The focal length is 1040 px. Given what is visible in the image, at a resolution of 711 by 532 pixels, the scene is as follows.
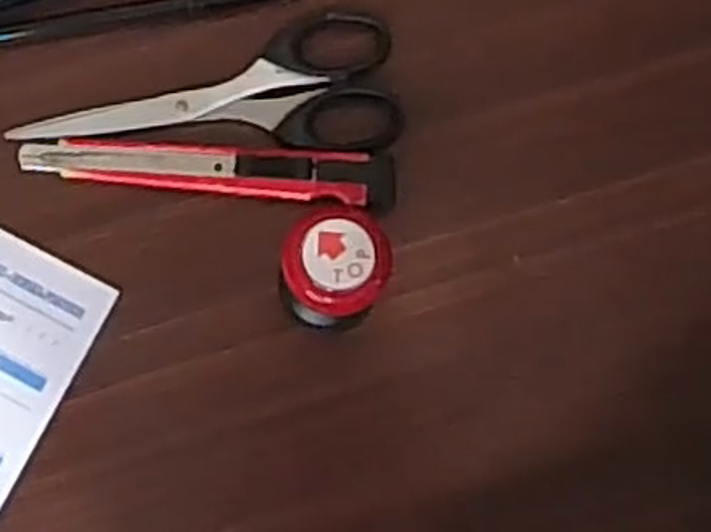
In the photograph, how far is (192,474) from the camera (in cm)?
39.5

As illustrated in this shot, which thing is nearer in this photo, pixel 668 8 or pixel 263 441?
pixel 263 441

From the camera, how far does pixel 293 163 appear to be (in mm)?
401

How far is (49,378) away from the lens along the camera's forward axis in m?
0.390

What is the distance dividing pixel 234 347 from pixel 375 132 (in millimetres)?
101

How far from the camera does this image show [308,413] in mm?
402

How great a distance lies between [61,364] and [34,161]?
0.266 feet

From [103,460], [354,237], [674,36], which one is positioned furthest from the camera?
[674,36]

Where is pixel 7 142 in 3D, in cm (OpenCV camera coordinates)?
(-13.8, -4.9, 40.2)

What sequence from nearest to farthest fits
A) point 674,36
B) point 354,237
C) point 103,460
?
point 354,237, point 103,460, point 674,36

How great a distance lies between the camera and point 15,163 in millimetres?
401

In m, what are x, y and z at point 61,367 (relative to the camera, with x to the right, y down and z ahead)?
(-0.112, 0.039, 0.392)

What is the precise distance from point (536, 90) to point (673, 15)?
0.064 meters

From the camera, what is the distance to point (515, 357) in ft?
1.311

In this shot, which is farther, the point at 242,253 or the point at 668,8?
the point at 668,8

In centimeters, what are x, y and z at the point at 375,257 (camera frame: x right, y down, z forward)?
(0.6, -0.3, 33.5)

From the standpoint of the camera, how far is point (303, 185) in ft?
1.317

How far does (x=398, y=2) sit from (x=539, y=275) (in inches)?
4.96

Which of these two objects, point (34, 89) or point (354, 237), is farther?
point (34, 89)

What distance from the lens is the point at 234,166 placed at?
0.401 metres

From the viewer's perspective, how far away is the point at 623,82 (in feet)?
1.438

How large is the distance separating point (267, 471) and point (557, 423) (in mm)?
108

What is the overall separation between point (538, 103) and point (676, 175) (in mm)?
60
